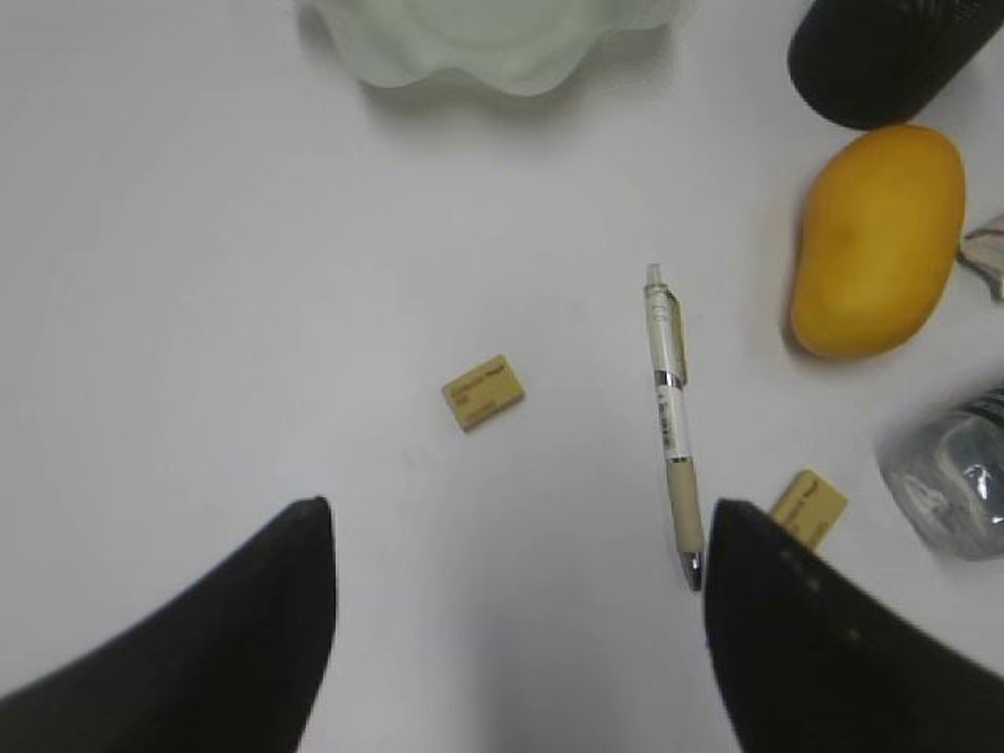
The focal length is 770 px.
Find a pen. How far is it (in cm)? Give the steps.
Location: (669, 418)
Opposite edges: (659, 271), (691, 588)
Size in the image = √((691 − 659)² + (588 − 271)²) = 319 px
Physical size ≈ 14.2 cm
Distance = focal length × physical size ÷ size in the image = 770 × 14.2 ÷ 319 = 34.3 cm
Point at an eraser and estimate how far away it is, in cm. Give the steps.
Location: (483, 391)
Opposite edges: (452, 411), (515, 373)
Size in the image = √((515 − 452)² + (411 − 373)²) = 74 px
Physical size ≈ 3.2 cm
Distance = focal length × physical size ÷ size in the image = 770 × 3.2 ÷ 74 = 33.3 cm
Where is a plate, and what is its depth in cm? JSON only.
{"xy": [487, 41], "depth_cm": 39.5}
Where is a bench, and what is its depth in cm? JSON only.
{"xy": [189, 283], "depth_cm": 35.9}
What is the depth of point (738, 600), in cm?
10.5
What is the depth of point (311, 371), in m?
0.348
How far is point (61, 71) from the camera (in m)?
0.391
